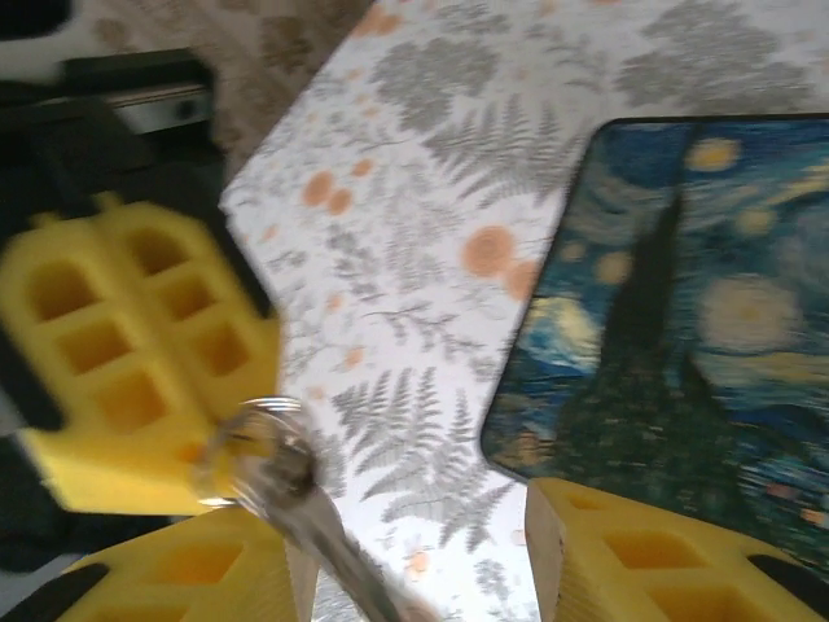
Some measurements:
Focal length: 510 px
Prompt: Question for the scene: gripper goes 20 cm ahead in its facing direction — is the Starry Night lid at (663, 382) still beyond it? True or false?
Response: False

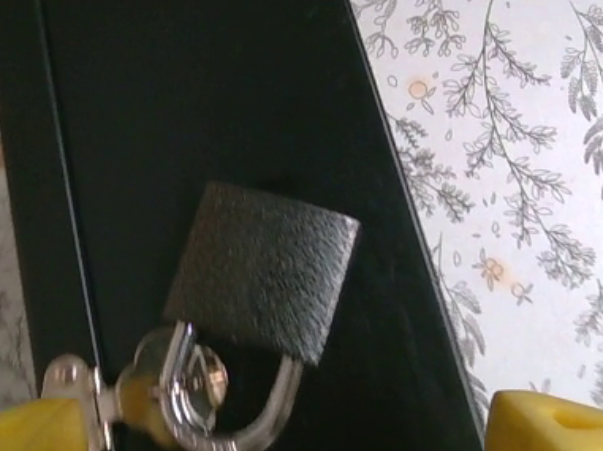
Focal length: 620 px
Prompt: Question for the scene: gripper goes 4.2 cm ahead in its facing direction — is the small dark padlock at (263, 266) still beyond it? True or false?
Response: False

